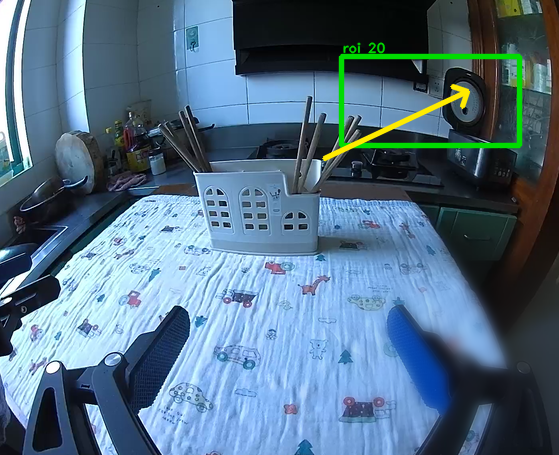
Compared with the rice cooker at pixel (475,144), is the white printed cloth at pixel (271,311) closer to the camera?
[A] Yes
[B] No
[A]
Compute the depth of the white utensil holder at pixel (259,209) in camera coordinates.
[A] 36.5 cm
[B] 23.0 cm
[A]
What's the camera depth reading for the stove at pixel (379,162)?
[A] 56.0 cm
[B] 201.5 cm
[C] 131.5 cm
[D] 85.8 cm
[D]
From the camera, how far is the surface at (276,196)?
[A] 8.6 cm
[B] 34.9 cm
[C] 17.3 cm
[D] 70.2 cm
[B]
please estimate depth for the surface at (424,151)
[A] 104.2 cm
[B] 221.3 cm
[A]
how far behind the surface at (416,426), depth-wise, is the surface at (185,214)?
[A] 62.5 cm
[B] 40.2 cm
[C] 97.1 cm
[B]
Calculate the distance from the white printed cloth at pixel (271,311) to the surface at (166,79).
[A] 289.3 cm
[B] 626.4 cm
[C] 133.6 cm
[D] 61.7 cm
[C]
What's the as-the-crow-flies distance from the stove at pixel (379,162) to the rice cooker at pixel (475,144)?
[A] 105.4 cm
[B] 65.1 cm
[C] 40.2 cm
[C]
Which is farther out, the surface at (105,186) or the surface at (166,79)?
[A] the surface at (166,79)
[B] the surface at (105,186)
[A]
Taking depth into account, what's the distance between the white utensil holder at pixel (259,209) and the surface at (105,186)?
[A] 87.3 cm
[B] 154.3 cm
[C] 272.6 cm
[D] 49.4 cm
[A]
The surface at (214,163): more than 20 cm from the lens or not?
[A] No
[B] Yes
[B]
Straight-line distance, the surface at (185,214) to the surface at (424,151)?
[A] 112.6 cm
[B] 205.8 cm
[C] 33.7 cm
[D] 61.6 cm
[A]
